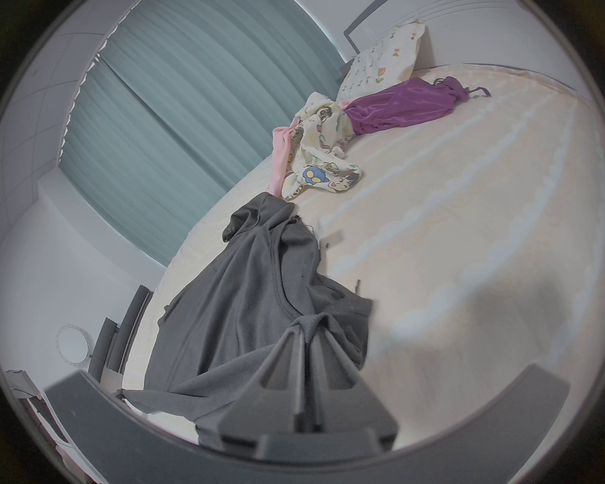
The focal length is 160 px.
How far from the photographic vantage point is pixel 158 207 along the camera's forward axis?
1520 millimetres

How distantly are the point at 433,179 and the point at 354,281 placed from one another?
141 mm

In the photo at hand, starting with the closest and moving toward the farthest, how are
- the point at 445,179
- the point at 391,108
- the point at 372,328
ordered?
the point at 372,328
the point at 445,179
the point at 391,108

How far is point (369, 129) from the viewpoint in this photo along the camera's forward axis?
0.306m

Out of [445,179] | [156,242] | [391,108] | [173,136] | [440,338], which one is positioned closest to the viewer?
[440,338]

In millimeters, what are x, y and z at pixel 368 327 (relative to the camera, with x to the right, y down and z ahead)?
(48, 61, 104)

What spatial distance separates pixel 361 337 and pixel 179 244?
2482 mm

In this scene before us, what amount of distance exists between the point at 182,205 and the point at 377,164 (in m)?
2.013

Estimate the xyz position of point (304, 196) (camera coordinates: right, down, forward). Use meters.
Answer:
(0.005, -0.085, 0.294)

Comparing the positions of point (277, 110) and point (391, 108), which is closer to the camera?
point (391, 108)

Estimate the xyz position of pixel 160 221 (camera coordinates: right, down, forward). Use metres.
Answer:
(-1.769, -0.255, 1.639)

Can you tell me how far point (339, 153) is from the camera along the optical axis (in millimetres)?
286

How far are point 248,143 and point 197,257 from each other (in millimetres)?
1230

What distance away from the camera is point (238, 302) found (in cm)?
21.1

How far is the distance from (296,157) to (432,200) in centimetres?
24.5

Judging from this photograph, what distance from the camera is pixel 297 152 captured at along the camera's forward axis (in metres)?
0.287

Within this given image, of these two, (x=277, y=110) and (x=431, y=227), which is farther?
(x=277, y=110)

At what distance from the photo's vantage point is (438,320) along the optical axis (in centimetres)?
7.8

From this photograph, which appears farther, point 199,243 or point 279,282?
point 199,243

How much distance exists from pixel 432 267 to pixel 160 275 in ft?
9.655

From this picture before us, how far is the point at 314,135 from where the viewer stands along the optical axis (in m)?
0.258

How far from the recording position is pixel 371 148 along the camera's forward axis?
10.30 inches

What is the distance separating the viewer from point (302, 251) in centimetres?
19.6
